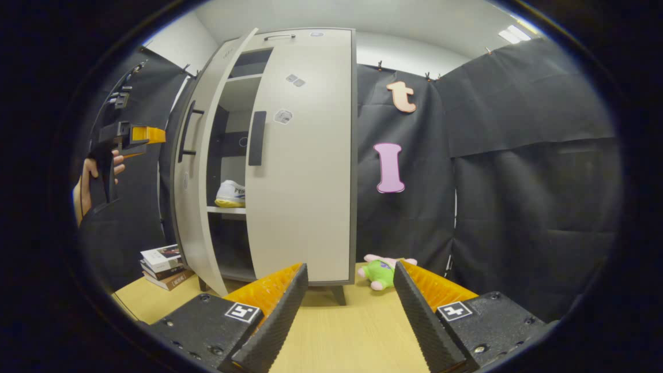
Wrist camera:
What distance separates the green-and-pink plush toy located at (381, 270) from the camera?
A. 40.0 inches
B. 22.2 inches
B.
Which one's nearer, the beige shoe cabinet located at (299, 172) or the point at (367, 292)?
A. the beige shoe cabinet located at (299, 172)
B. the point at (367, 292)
A.
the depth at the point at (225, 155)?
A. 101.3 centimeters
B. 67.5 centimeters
B.
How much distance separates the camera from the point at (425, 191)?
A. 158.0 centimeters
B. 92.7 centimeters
B.
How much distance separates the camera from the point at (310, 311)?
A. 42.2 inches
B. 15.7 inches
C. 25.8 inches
B.
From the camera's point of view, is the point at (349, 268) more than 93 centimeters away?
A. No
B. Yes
A.
